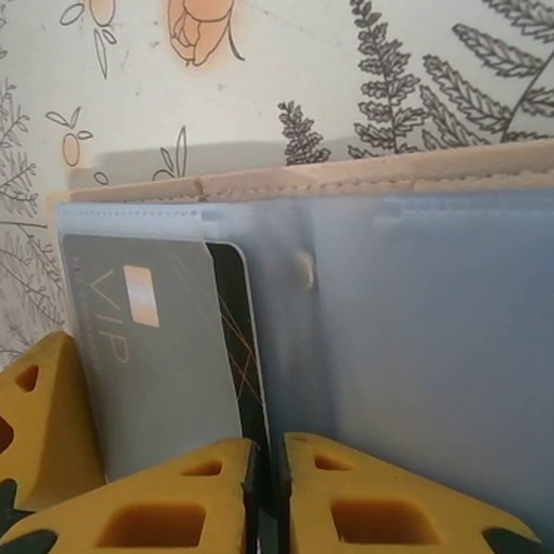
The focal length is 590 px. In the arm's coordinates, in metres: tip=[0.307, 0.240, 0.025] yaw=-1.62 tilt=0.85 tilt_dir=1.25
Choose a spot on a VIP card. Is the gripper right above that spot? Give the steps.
VIP card: at (153, 342)
Where the gripper would land: (313, 439)
Error right in the picture ≈ -0.033 m
Error up in the picture ≈ 0.011 m
Picture right, in the arm's axes = (cos(yaw), sin(yaw)) = (cos(-1.62), sin(-1.62)) = (-0.049, -0.999)
Picture up, in the arm's axes = (-sin(yaw), cos(yaw)) = (0.999, -0.049)
Move = error right × picture right + error up × picture up = -0.033 × (-0.049, -0.999) + 0.011 × (0.999, -0.049) = (0.013, 0.032) m
Goal = tip + move = (0.307, 0.240) + (0.013, 0.032) = (0.320, 0.272) m
Length of the move = √(0.013² + 0.032²) = 0.035 m
Lined up (within 0.02 m)? 0.035 ≥ 0.02, so no
